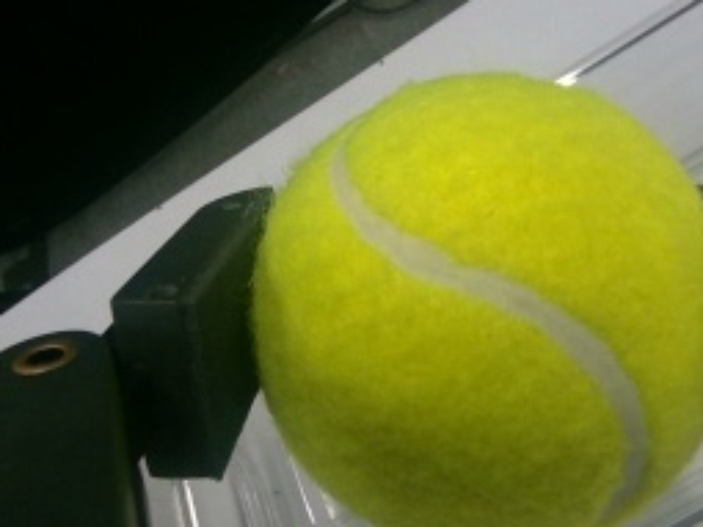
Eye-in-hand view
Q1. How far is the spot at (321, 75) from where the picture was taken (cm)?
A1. ~124.4 centimeters

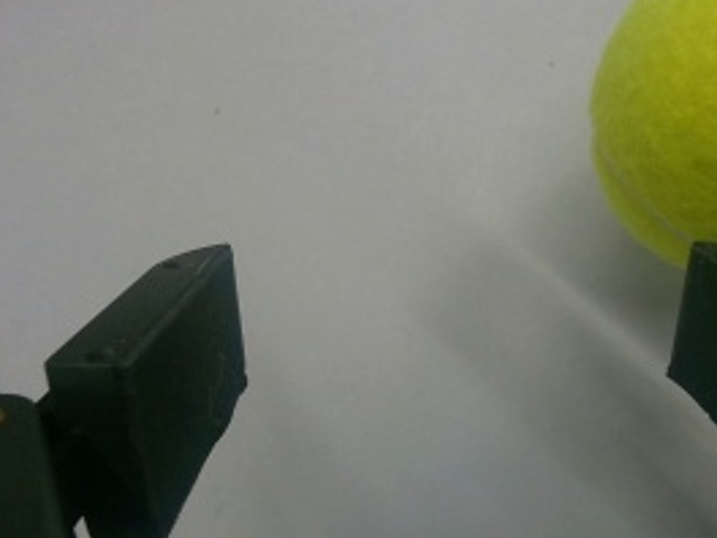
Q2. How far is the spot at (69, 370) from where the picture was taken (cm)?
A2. ~7.0 centimeters

